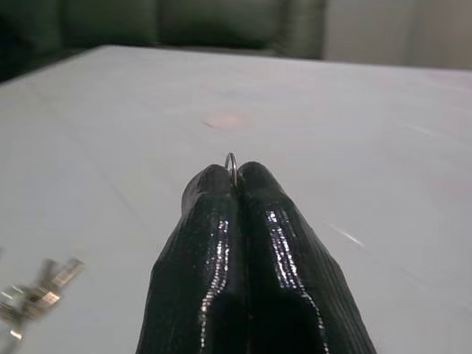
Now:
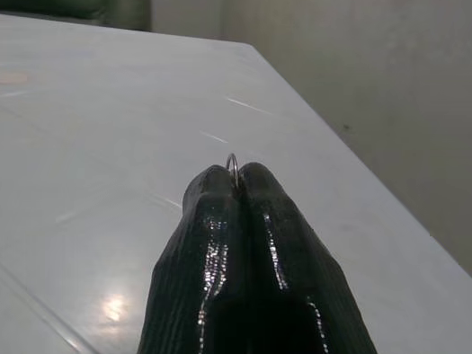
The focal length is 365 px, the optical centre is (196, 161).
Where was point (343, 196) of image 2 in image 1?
out of view
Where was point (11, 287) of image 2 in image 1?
out of view
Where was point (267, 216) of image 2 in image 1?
on the gripper
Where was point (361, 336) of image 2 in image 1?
on the gripper
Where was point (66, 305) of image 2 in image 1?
out of view
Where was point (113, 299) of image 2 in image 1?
out of view
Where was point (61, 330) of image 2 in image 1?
out of view
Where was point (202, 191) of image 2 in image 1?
on the gripper
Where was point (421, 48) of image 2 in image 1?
out of view
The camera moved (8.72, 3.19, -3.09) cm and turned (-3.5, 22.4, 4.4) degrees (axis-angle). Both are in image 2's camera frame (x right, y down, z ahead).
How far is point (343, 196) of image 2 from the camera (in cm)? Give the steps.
In image 1: out of view, so can't triangulate
Estimated depth ≈ 27.9 cm
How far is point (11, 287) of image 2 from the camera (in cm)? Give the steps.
In image 1: out of view, so can't triangulate
Estimated depth ≈ 17.5 cm
